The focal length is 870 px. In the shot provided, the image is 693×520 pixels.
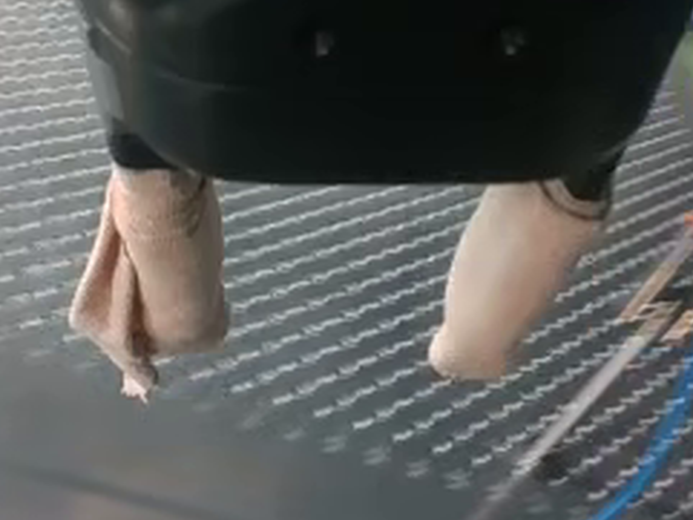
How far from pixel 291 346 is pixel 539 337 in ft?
0.500

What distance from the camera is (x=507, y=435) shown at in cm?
44.1

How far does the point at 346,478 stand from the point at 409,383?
7.2 centimetres

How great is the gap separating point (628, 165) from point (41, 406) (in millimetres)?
489

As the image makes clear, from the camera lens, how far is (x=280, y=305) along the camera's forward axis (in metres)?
0.449

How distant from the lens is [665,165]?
2.304 feet

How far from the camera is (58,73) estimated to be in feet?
1.719

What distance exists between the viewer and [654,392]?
1.646 feet

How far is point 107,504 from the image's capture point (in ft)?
1.115

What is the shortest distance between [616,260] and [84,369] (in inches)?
14.16

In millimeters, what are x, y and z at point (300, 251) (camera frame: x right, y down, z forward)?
(-26, -5, 484)

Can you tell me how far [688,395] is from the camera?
0.510 metres

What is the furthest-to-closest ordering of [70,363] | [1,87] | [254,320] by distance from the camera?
1. [1,87]
2. [254,320]
3. [70,363]

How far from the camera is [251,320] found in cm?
43.6

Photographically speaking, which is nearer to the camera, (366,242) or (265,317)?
(265,317)

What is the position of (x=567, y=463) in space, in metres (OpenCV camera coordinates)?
(0.109, 0.101, 0.441)

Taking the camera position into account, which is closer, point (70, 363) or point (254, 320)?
point (70, 363)
